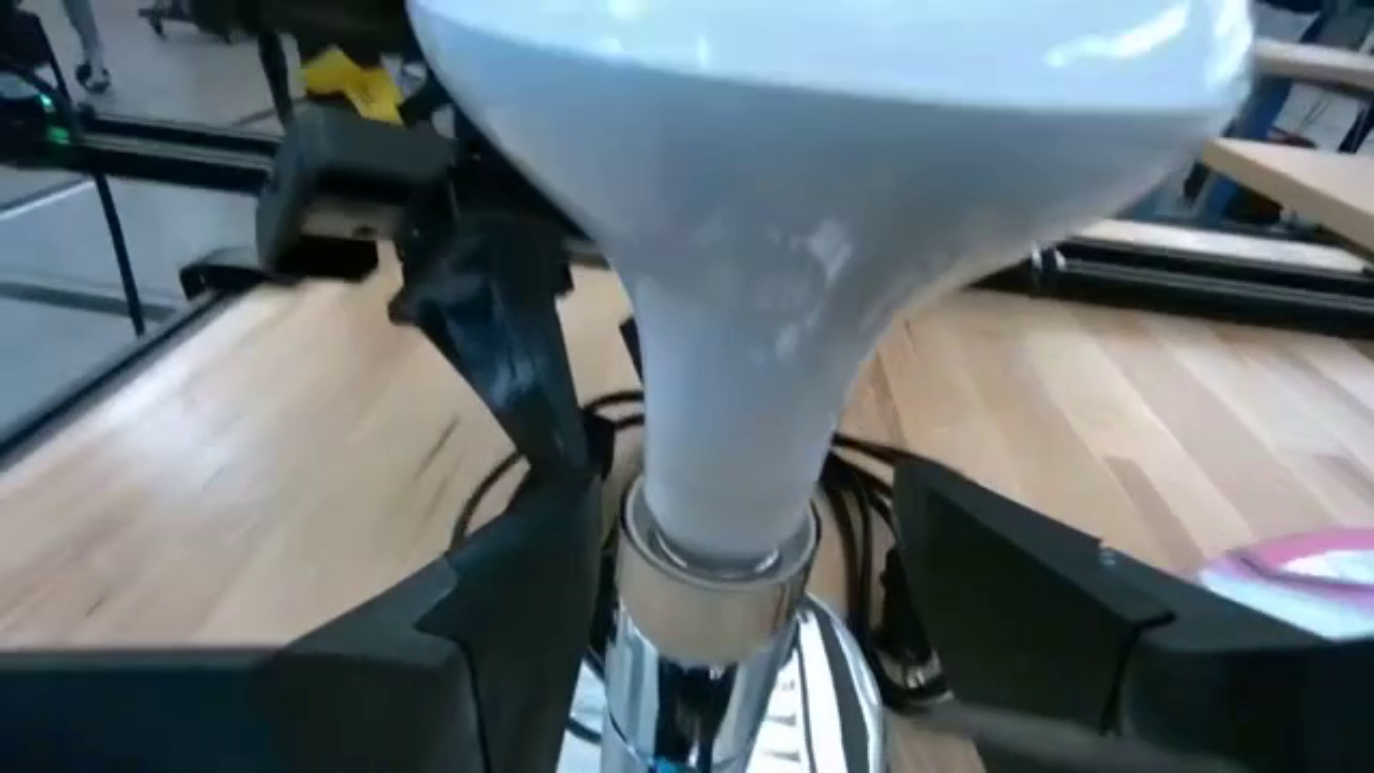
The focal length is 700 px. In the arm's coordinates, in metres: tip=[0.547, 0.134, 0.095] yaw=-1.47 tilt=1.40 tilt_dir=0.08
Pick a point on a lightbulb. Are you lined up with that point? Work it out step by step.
Lightbulb: pixel (816, 215)
Spot straight below the gripper: (711, 733)
Error right in the picture ~ -0.006 m, after correcting for the viewing angle (in raw pixels, the point is right of the landing spot)
Error up in the picture ~ -0.027 m, after correcting for the viewing angle (in raw pixels, the point is above the landing spot)
Picture right, in the arm's axes = (cos(yaw), sin(yaw)) = (cos(-1.47), sin(-1.47)) = (0.101, -0.995)
Picture up, in the arm's axes = (-sin(yaw), cos(yaw)) = (0.995, 0.101)
Move = error right * picture right + error up * picture up = -0.006 * (0.101, -0.995) + (-0.027) * (0.995, 0.101) = (-0.027, 0.003) m
Goal = tip + move = (0.547, 0.134) + (-0.027, 0.003) = (0.520, 0.137) m
Distance to move = sqrt((-0.027)**2 + 0.003**2) = 0.027 m
Lined up (within 0.02 m)? 0.027 >= 0.02, so no
